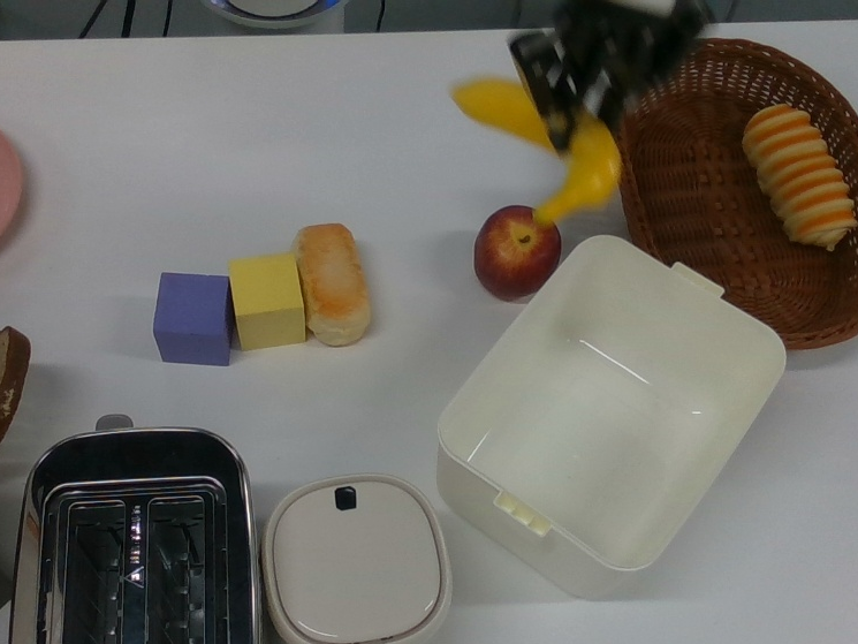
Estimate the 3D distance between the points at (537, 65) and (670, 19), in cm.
8.0
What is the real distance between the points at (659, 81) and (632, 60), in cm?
3.5
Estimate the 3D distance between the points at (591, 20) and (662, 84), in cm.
10.4
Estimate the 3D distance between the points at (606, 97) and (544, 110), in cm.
6.7
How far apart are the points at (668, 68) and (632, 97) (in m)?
0.028
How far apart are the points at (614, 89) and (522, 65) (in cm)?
9.4
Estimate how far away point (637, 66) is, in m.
0.650
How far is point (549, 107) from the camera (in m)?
0.665
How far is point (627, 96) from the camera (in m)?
0.680
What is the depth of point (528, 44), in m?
0.633
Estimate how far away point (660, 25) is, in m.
0.594
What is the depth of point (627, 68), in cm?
65.8
